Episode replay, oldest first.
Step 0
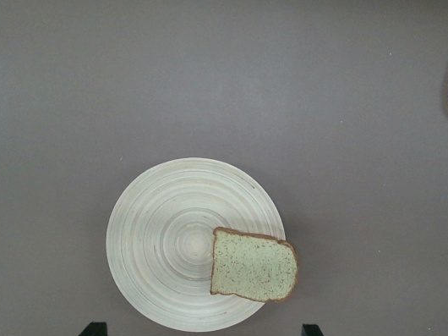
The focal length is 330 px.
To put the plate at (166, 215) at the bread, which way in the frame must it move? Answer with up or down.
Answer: down
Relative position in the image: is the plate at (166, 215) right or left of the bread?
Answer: left
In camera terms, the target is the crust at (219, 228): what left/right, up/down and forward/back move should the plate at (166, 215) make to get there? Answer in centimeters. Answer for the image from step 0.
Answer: right 8.9; down 2.2; back 0.8
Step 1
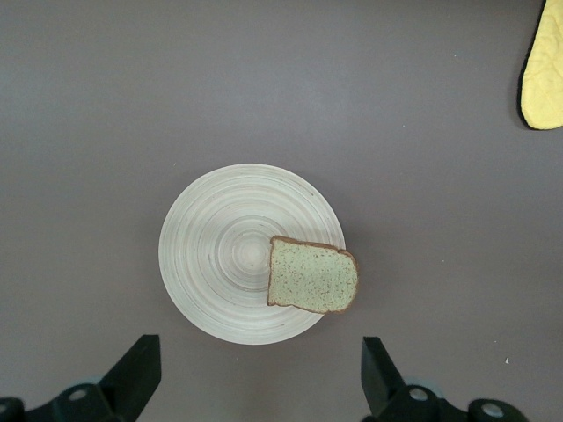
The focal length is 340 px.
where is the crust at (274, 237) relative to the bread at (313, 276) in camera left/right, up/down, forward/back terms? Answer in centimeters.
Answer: left 6.1; up 5.9; forward 1.8
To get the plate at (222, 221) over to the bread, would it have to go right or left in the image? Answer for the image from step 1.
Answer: right
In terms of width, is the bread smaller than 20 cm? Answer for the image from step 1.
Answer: yes
